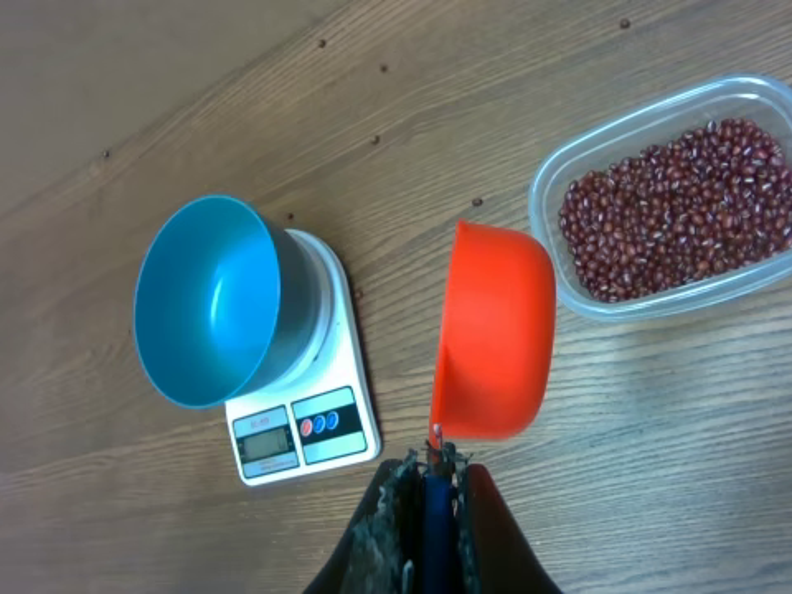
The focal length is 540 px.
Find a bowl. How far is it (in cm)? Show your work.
Pixel: (743, 96)
Edges: (646, 106), (725, 299)
Apparent span = sqrt((725 - 646)^2 + (299 - 106)^2) = 209 px
Real span: about 12.0 cm
Depth = focal length * real span / apparent span = 540 * 12.0 / 209 = 31.0 cm
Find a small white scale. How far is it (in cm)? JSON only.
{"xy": [302, 429], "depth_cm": 46.0}
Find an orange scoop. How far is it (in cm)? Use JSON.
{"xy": [497, 322], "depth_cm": 11.0}
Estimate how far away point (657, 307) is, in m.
0.301
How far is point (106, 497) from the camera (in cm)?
59.3
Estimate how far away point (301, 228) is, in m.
0.516
